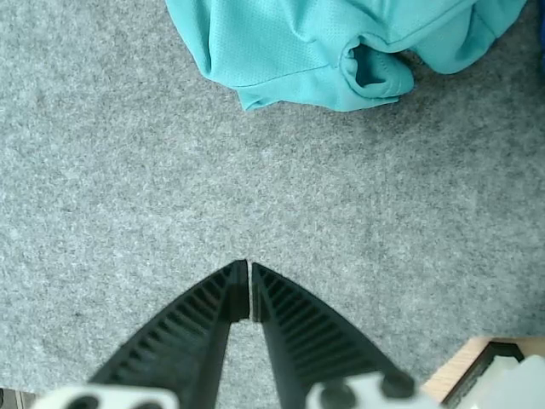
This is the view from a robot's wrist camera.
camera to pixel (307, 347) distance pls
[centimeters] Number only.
9.4

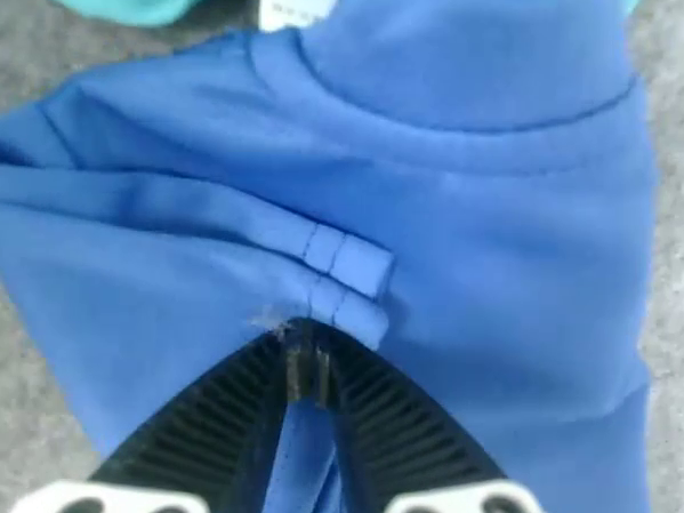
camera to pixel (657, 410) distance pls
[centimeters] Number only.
14.2

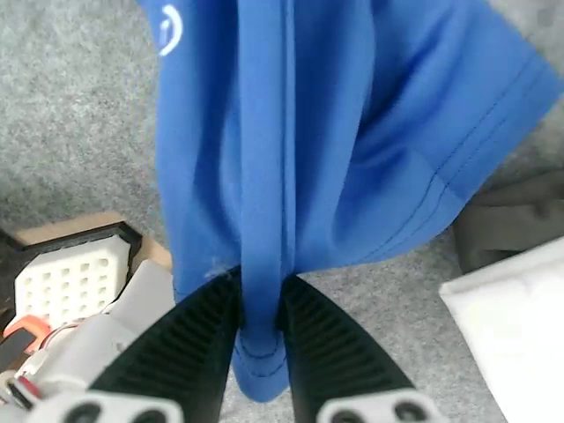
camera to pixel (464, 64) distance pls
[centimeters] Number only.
16.8

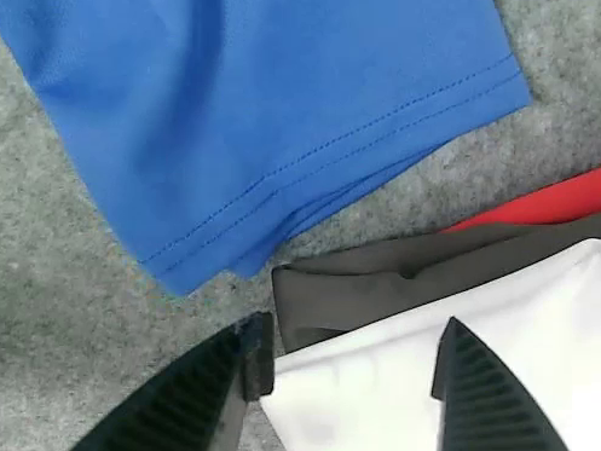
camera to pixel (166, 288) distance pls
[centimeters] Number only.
21.8

